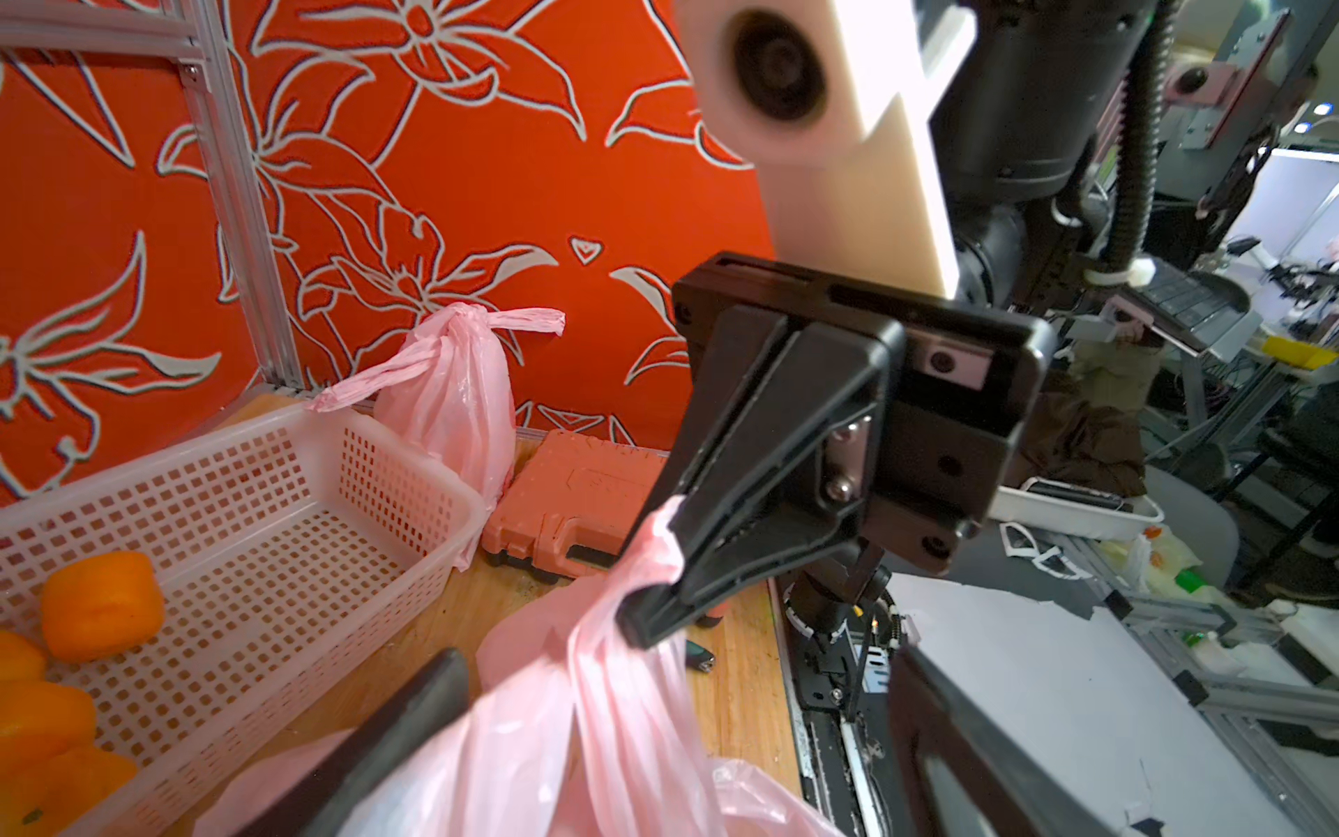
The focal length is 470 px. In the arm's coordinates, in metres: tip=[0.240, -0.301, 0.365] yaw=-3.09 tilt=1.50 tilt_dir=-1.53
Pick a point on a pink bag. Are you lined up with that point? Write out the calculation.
Pink bag: pixel (490, 780)
Going straight down, the gripper lands at: (670, 699)
Gap right in the picture: about -0.031 m
Gap up in the picture: about -0.020 m
Picture right, in the arm's axes = (cos(yaw), sin(yaw)) = (cos(-3.09), sin(-3.09)) = (-0.999, -0.052)
Picture up, in the arm's axes = (-sin(yaw), cos(yaw)) = (0.052, -0.999)
Move = gap right * picture right + gap up * picture up = -0.031 * (-0.999, -0.052) + (-0.020) * (0.052, -0.999) = (0.030, 0.022) m
Target = tip + move = (0.240, -0.301) + (0.030, 0.022) = (0.270, -0.279) m
Distance to move = sqrt(0.030^2 + 0.022^2) = 0.037 m
Lined up (within 0.02 m)? 0.037 >= 0.02, so no
